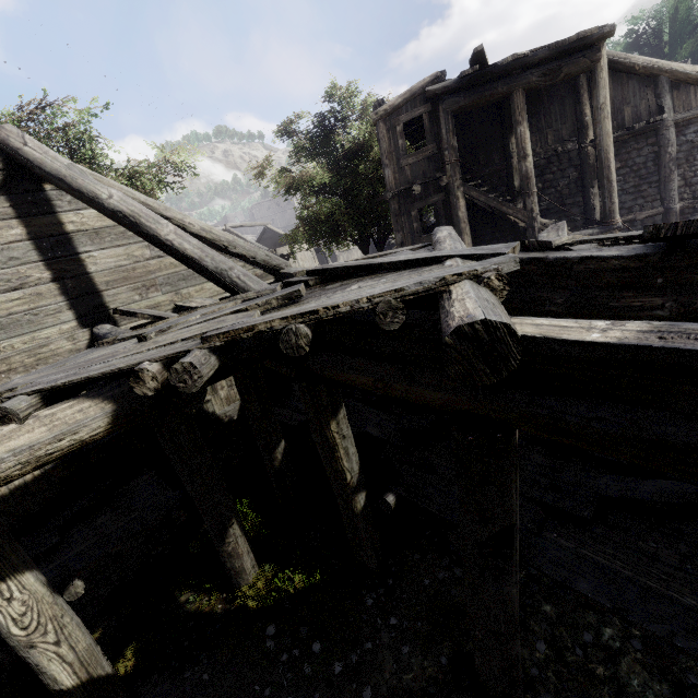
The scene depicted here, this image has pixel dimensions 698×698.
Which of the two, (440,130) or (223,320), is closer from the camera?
(223,320)

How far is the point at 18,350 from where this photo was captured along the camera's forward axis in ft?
19.2

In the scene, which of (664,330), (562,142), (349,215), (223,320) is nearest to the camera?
(664,330)

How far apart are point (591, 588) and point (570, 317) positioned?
9.78 feet

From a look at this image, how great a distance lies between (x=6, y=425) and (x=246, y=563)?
522 cm

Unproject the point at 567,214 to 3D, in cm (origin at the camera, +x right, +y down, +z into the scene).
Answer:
(850, -523, 1365)

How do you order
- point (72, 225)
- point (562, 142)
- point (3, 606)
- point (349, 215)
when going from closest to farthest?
point (3, 606) < point (72, 225) < point (562, 142) < point (349, 215)

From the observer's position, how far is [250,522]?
7.76m

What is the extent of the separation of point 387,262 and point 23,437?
3479 mm

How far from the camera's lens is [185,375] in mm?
2431

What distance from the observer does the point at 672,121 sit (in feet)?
39.3

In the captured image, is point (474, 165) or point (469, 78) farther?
point (474, 165)

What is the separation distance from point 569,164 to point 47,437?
54.6 feet

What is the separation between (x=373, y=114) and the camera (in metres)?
12.2

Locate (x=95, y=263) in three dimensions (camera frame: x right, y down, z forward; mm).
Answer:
(-4670, -1567, 6425)

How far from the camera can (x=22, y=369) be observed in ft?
19.1

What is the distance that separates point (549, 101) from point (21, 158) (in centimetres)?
1543

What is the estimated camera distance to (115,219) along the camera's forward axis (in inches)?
210

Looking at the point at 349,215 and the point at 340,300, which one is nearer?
the point at 340,300

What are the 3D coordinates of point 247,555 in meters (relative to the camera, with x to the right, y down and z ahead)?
(-1.90, 3.85, 6.50)

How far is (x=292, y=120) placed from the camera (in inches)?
680

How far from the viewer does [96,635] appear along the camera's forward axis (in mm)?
6763

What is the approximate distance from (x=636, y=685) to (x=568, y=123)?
613 inches
